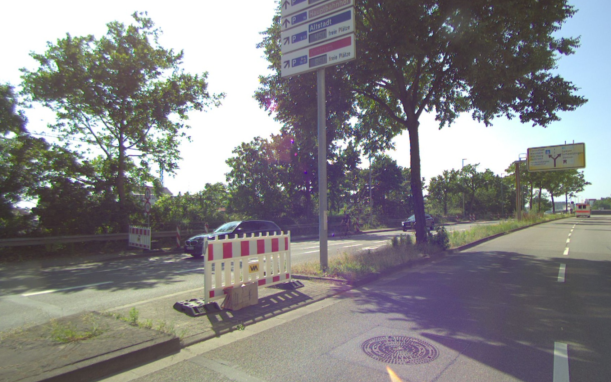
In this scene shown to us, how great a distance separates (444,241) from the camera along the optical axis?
1297cm

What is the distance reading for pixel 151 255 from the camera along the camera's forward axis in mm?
15196

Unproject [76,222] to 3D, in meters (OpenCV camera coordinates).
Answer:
(-10.66, 1.42, 16.92)

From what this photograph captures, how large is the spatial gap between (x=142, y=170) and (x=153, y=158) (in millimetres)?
1341

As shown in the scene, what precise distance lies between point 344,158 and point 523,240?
1580cm

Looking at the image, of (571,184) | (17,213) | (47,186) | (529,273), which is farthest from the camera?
(571,184)

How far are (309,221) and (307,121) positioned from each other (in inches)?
669

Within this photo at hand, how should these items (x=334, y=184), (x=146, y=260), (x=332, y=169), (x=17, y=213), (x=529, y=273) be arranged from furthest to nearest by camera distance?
(x=334, y=184) → (x=332, y=169) → (x=17, y=213) → (x=146, y=260) → (x=529, y=273)

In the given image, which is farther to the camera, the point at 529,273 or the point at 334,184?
the point at 334,184

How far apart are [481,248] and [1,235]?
62.0 ft

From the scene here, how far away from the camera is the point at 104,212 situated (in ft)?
57.8

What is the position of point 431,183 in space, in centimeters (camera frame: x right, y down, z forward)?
(2034, -110, 5633)

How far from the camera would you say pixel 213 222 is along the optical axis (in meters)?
22.4

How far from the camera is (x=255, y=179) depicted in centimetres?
2877

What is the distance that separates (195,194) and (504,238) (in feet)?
60.4

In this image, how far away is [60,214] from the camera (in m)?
16.4

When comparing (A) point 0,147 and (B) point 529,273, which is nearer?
(B) point 529,273

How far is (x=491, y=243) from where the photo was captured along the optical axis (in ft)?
49.1

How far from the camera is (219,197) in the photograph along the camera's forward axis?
25374 millimetres

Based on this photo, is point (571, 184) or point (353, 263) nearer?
point (353, 263)

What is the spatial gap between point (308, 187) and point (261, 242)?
25.4 metres

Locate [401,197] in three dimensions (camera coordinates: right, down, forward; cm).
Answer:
(1281, 87, 4664)

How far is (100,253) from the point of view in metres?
15.2
